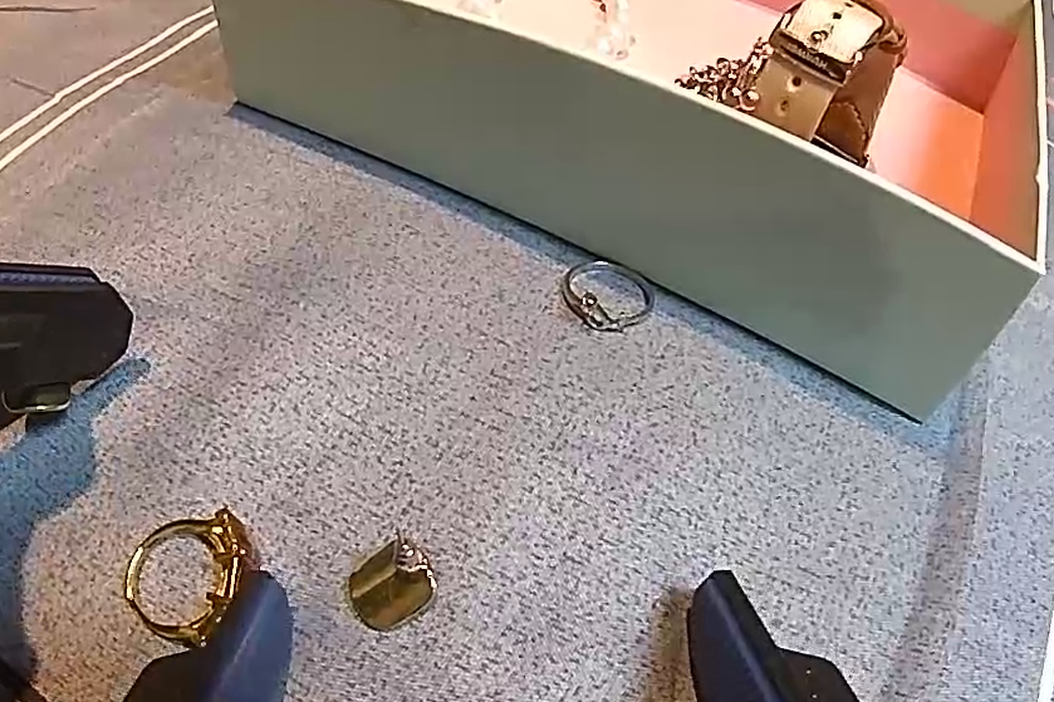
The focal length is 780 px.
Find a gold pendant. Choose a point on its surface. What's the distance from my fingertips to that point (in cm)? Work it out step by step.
Where the fingertips would meet: at (490, 596), depth: about 12.9 cm
Gold pendant: at (391, 592), depth: about 11.8 cm
Forward = object depth - fingertip depth = 11.8 - 12.9 = -1.1 cm
Right of the fingertips: about -1.6 cm
Down from the fingertips: about -0.4 cm
Total distance = sqrt(forward^2 + right^2 + down^2) = sqrt((-1.1)^2 + (-1.6)^2 + (-0.4)^2) = 2.0 cm
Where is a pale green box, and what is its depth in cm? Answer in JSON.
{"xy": [614, 165], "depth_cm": 14.6}
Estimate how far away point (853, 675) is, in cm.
11.3
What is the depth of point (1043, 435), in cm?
14.0
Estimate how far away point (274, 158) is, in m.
0.185
